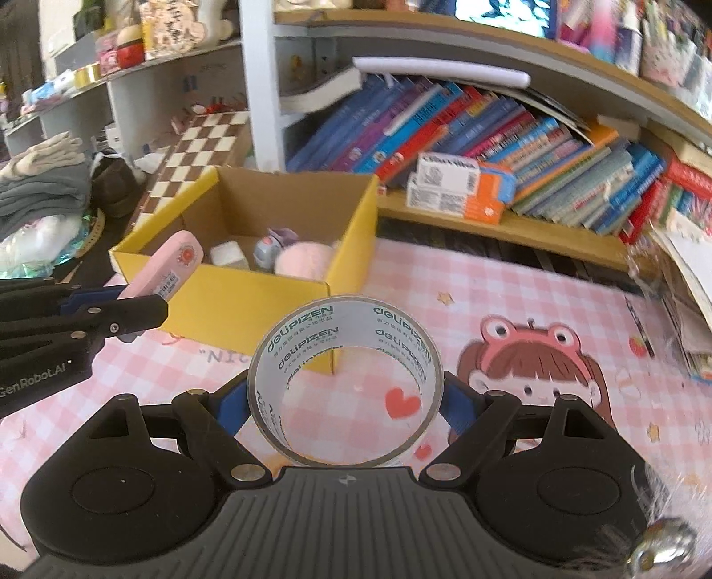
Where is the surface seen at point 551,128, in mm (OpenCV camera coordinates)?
(304, -247, 372)

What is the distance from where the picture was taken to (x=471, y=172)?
0.420 m

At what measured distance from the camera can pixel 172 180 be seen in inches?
18.36

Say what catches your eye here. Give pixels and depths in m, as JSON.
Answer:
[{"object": "yellow box", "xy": [249, 285], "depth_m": 0.260}, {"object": "tape roll", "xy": [346, 383], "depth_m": 0.316}]

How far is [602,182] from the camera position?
0.397 meters

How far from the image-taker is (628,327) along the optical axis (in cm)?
35.4

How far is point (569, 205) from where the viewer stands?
445mm

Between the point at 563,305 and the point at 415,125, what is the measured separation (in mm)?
340

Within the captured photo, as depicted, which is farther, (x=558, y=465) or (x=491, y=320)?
(x=491, y=320)

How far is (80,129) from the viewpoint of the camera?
2.299 ft

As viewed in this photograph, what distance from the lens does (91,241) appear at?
43.9cm

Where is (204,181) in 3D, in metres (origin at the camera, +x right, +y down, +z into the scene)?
(-0.193, -0.159, 0.411)

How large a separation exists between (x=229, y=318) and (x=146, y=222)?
0.159 metres

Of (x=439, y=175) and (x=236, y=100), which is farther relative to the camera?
(x=236, y=100)

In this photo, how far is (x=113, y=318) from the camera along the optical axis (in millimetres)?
136

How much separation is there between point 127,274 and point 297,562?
35.4 centimetres

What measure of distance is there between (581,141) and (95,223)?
0.807 m

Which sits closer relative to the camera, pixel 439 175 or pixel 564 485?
pixel 564 485
